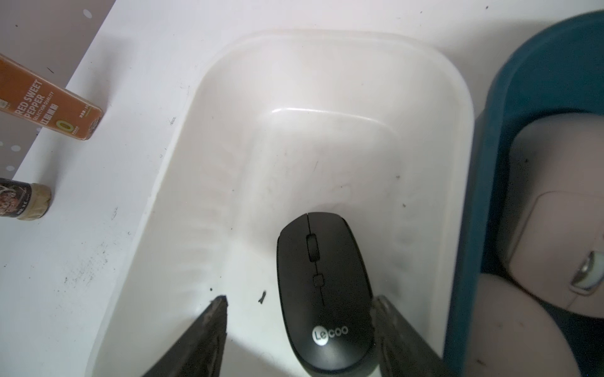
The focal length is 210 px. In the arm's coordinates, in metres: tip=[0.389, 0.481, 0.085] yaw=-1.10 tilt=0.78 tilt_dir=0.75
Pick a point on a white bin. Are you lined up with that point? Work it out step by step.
White bin: at (327, 81)
Spot straight below the gripper: (316, 292)
Offset right in the picture ≈ 0.009 m
Offset up in the picture ≈ 0.140 m
Picture right, in the arm's axes = (cos(yaw), sin(yaw)) = (cos(-1.10), sin(-1.10)) = (0.454, -0.891)
Picture up, in the arm's axes = (-sin(yaw), cos(yaw)) = (0.891, 0.454)
Move = offset right × picture right + offset up × picture up = 0.009 × (0.454, -0.891) + 0.140 × (0.891, 0.454) = (0.129, 0.056) m
Target = tip + move = (0.389, 0.481) + (0.129, 0.056) = (0.518, 0.537) m
Length of the move = √(0.129² + 0.056²) = 0.141 m
Lined up (within 0.02 m)? 0.141 ≥ 0.02, so no
